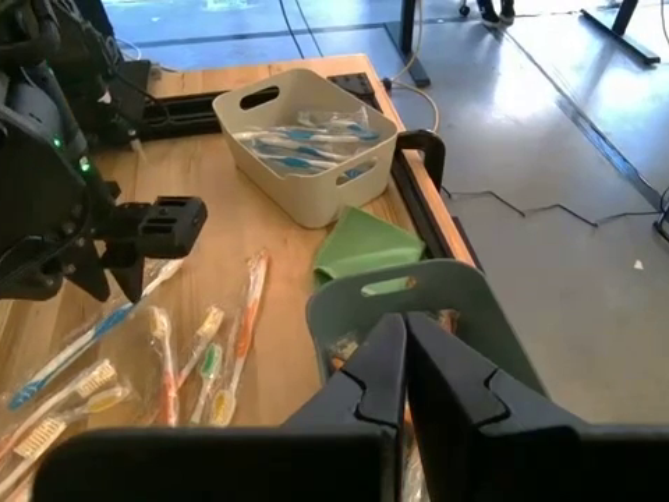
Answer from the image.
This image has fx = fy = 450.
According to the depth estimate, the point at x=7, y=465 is 0.3m from the camera.
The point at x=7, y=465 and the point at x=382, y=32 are 2.9m apart.
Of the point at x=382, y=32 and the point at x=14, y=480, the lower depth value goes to the point at x=14, y=480.
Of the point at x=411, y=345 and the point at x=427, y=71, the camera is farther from the point at x=427, y=71.
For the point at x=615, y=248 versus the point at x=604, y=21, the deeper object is the point at x=604, y=21.
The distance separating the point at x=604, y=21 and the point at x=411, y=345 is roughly 3.5m.
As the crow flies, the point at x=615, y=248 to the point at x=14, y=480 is 1.7m.
